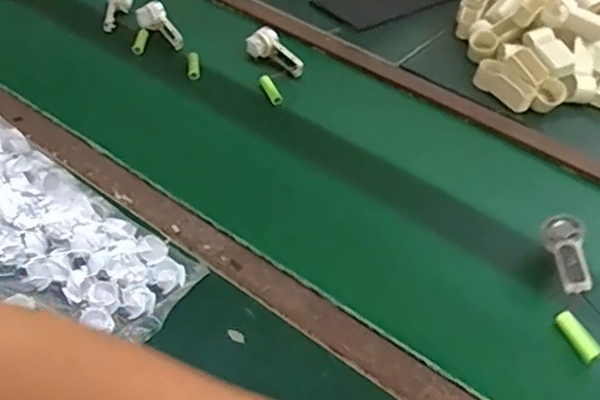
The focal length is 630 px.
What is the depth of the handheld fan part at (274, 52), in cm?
91.1
